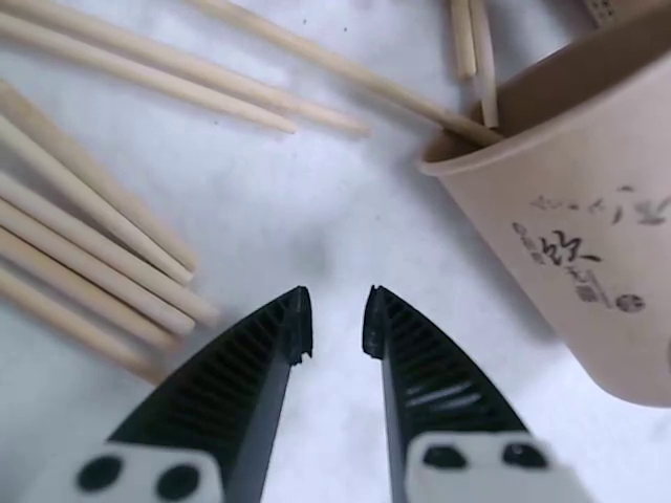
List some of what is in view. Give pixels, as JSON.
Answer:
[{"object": "cup", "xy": [587, 263]}]

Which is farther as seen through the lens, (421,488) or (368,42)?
(368,42)

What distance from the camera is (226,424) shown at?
0.287 feet

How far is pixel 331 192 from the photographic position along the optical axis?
15.6cm

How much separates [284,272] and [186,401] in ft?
0.209

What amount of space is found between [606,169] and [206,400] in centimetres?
9.1

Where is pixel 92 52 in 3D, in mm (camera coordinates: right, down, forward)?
(-73, -57, 136)

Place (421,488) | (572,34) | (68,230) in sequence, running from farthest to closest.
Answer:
(572,34) → (68,230) → (421,488)

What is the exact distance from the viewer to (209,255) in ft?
0.475

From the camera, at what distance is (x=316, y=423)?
0.148 metres

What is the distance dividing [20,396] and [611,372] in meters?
0.163

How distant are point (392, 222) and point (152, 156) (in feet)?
0.259

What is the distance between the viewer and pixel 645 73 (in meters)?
0.082

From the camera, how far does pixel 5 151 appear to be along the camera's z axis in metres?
0.130

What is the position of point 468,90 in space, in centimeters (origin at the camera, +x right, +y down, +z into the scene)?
(4.4, -5.8, 17.0)

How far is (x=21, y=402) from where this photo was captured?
129 millimetres

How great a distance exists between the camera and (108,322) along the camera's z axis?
0.443 ft

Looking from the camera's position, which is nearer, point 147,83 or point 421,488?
point 421,488
